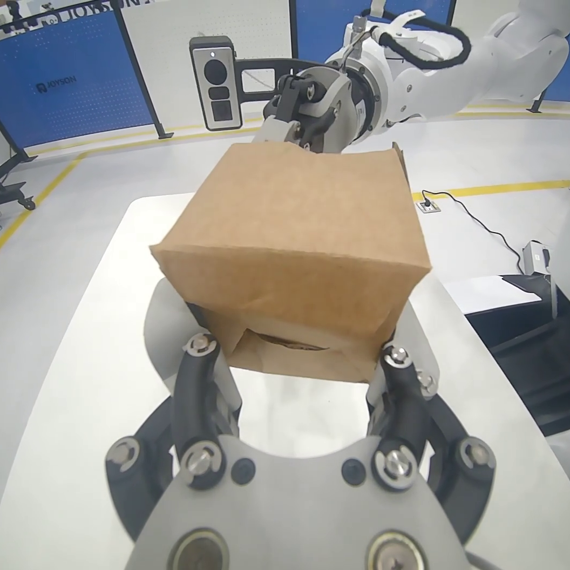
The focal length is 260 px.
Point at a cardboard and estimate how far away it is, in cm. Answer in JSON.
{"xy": [302, 256], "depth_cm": 7.3}
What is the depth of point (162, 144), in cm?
255.3
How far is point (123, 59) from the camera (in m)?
2.152
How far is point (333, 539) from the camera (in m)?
0.047
